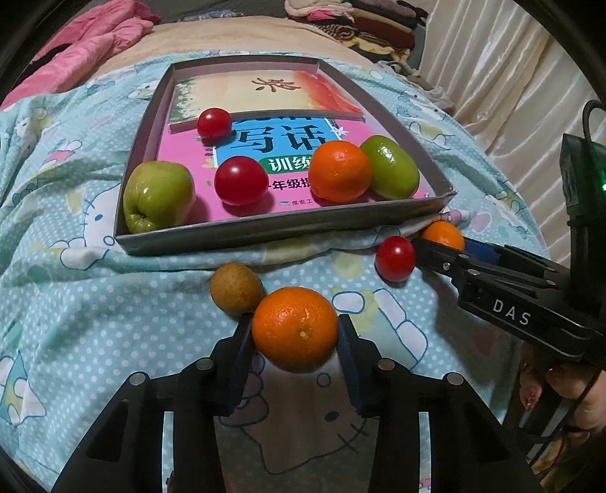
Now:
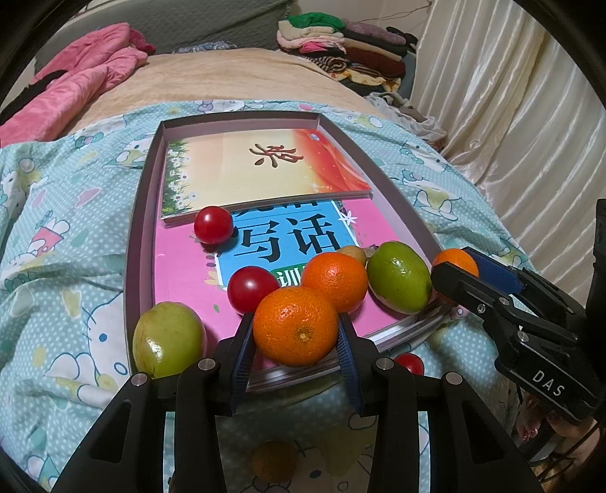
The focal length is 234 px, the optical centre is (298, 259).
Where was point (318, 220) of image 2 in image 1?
[311, 129]
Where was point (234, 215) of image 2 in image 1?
[233, 122]
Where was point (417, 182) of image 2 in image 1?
[411, 118]
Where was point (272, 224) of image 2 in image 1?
[267, 128]
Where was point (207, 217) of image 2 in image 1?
[209, 116]
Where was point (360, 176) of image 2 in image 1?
[354, 104]
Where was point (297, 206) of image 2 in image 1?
[292, 118]
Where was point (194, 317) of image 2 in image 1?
[187, 171]
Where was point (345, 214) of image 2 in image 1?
[337, 128]
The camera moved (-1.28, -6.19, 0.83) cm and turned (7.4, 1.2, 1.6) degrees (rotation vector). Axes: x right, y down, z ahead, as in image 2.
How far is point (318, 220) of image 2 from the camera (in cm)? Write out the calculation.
Match in image 1: (311, 129)
Lens distortion: too large to triangulate
Estimated depth: about 20.1 cm
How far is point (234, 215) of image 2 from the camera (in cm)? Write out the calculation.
Match in image 1: (233, 122)
Lens distortion: too large to triangulate
Estimated depth: about 18.6 cm
